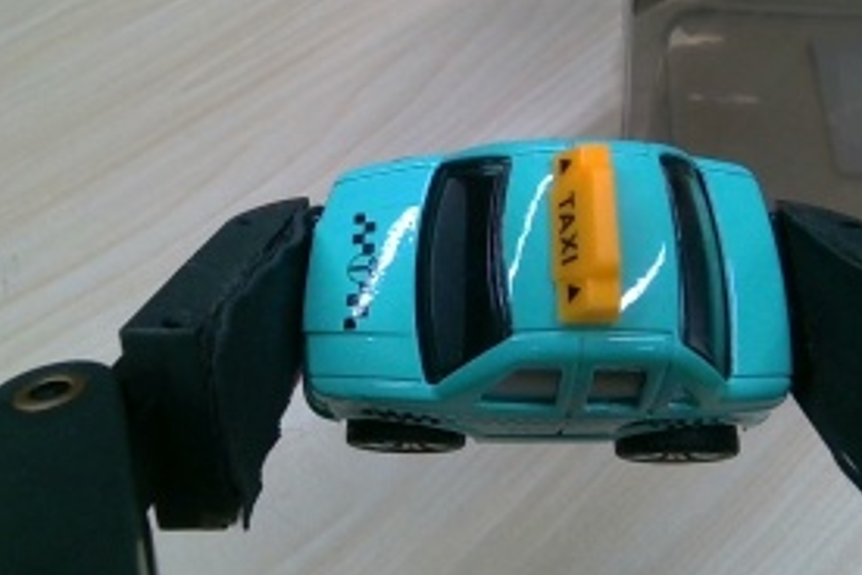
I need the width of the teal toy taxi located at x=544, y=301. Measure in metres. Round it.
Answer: Best guess: 0.03 m.
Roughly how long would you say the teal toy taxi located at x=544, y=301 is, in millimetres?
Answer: 53 mm end to end.
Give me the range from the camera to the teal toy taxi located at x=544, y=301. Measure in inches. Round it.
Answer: 3 in from the camera.
